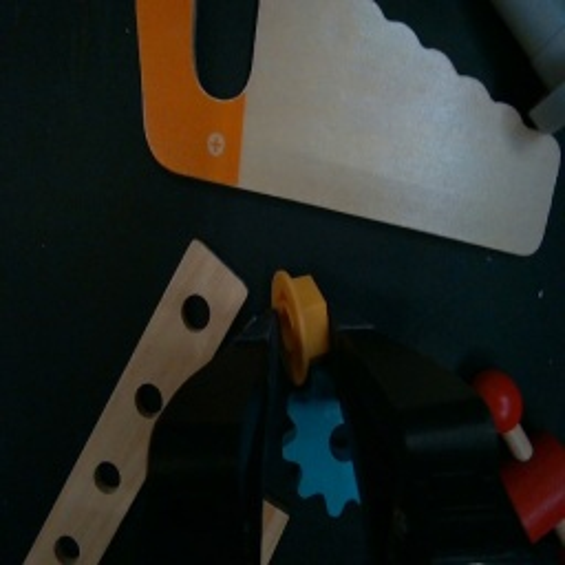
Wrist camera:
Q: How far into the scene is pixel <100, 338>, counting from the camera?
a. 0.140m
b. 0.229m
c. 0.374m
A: a
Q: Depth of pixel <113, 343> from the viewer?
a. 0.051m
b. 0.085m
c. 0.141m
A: c
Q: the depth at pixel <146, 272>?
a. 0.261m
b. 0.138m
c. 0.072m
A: b
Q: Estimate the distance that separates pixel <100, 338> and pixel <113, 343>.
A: 0.005m
